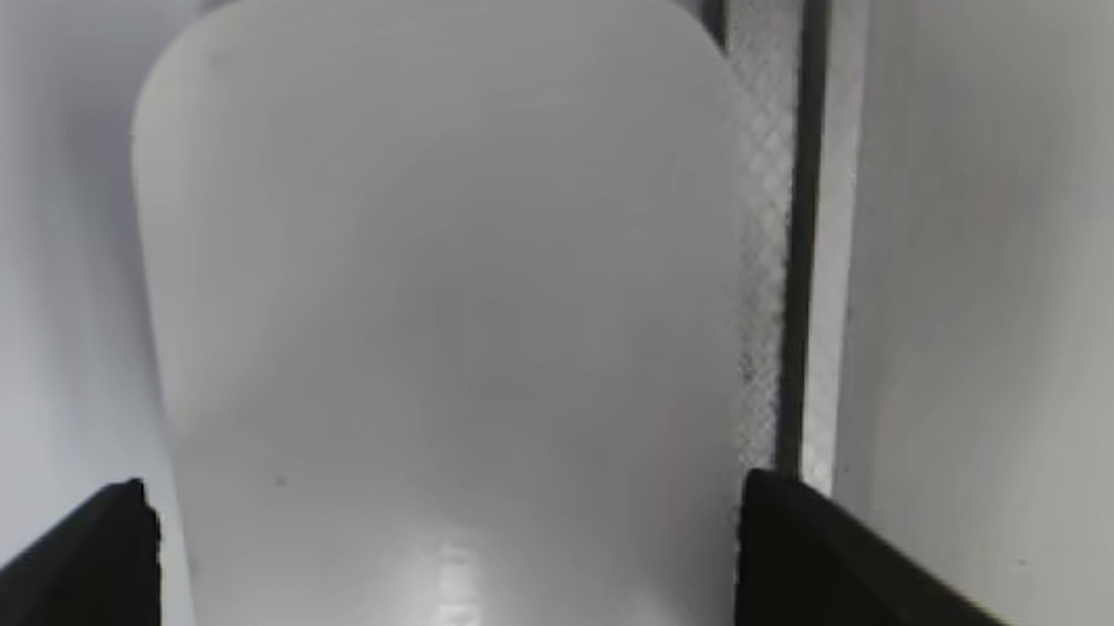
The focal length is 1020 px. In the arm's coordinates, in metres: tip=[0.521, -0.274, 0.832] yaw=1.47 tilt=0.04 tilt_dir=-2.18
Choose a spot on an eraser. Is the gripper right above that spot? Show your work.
Eraser: at (449, 369)
Where the gripper would land: (443, 544)
Error right in the picture ≈ 0.001 m
Error up in the picture ≈ 0.023 m
Picture right, in the arm's axes = (cos(yaw), sin(yaw)) = (cos(1.47), sin(1.47)) = (0.101, 0.995)
Picture up, in the arm's axes = (-sin(yaw), cos(yaw)) = (-0.995, 0.101)
Move = error right × picture right + error up × picture up = 0.001 × (0.101, 0.995) + 0.023 × (-0.995, 0.101) = (-0.023, 0.003) m
Target = tip + move = (0.521, -0.274) + (-0.023, 0.003) = (0.498, -0.271) m
Distance to move = √((-0.023)² + 0.003²) = 0.023 m
Lined up (within 0.02 m)? 0.023 ≥ 0.02, so no
